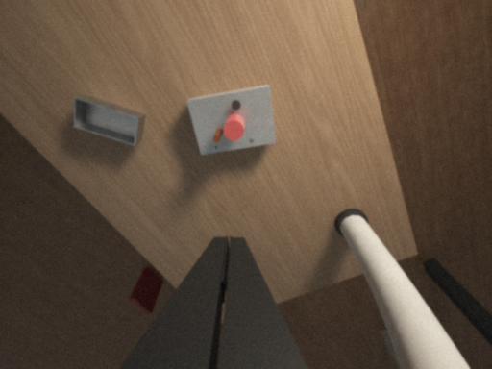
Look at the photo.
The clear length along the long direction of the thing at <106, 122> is 5 inches.
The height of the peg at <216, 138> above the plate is 2 inches.
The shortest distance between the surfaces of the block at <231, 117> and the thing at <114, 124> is 4 inches.
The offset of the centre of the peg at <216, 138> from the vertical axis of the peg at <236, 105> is 3 inches.
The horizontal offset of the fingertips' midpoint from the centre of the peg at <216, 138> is 2 inches.
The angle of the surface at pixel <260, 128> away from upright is 90°.
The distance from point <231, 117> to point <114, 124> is 11 inches.
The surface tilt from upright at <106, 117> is 90°.
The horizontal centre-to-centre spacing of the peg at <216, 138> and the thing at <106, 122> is 10 inches.
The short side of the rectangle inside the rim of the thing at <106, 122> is 2 inches.
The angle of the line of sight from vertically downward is 27°.
